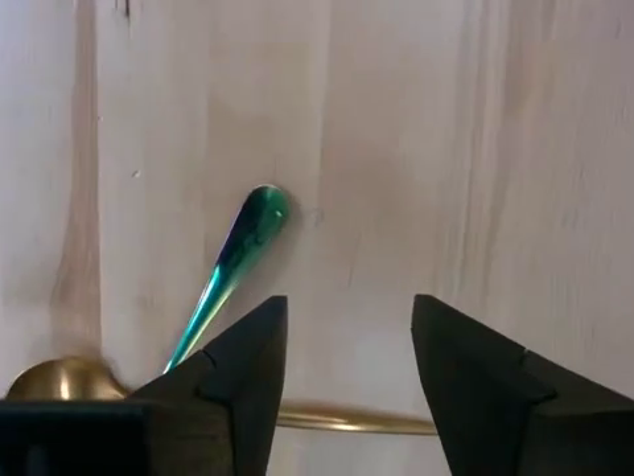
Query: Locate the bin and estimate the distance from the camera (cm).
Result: I can't find the bin in this picture.
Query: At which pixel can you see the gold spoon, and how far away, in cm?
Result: x=65, y=381, 17cm
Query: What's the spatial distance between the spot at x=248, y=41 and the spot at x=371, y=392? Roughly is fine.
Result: About 14cm
